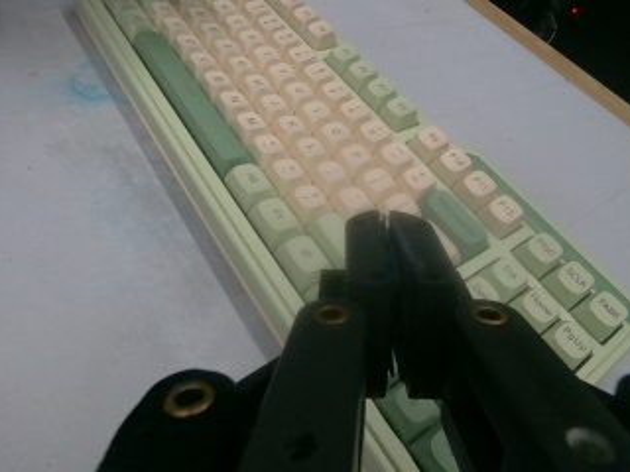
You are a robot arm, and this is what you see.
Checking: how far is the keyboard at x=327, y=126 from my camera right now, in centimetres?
Around 23.1 centimetres.
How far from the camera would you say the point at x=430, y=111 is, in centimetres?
Around 32.0 centimetres.
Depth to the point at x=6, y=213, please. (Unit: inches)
Around 7.8 inches.
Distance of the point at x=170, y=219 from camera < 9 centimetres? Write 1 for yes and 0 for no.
0
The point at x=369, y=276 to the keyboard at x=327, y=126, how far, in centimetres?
Around 16.3 centimetres.
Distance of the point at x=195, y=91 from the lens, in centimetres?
Around 23.3 centimetres.
